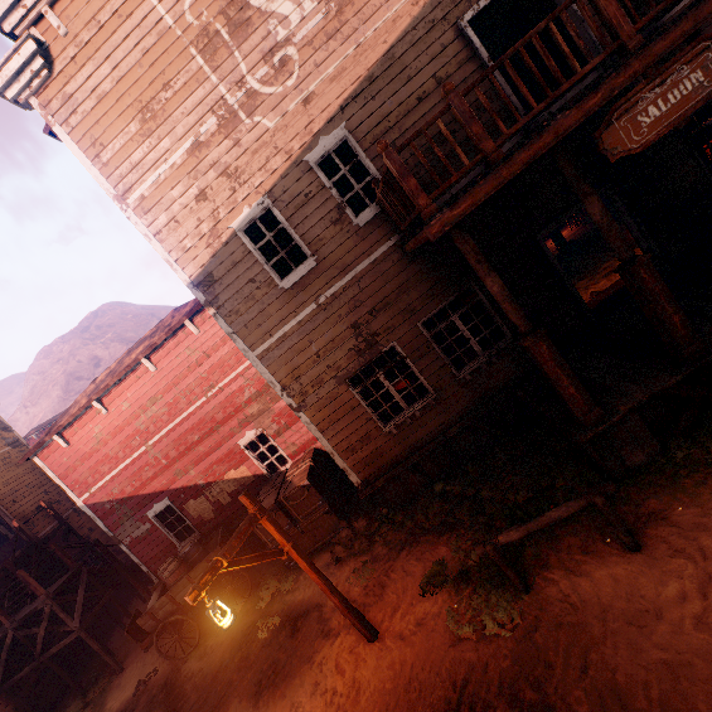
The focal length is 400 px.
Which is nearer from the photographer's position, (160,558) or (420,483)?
(420,483)

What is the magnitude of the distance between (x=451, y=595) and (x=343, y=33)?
10.1 metres

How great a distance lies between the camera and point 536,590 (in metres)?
5.59

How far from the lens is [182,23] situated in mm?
7691

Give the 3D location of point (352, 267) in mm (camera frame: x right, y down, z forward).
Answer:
(-97, -1818, 8469)

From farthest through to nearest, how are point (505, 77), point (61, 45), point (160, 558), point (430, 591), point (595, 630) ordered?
point (160, 558), point (505, 77), point (61, 45), point (430, 591), point (595, 630)

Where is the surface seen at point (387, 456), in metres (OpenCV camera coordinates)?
(0.70, 2.33, 9.21)

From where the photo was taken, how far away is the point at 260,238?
58.0 feet

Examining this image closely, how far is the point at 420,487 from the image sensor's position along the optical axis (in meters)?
9.45

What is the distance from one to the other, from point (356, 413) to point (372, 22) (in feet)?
24.9

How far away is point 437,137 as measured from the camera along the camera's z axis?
8048 millimetres

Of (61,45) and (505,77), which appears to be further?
(505,77)

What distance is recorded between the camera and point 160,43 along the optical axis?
7.75m

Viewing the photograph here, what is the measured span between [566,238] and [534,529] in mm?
14286

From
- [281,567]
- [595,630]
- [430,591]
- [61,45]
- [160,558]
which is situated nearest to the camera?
[595,630]

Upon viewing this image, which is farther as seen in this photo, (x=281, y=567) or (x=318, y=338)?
(x=281, y=567)

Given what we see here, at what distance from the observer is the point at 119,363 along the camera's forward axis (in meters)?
12.8

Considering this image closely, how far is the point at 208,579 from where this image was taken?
5287 mm

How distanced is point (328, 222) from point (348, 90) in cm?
243

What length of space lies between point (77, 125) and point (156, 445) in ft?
28.1

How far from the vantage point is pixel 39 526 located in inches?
656

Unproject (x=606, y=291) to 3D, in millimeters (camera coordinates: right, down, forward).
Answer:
(5872, -1487, 9797)

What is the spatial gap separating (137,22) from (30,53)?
2.06m
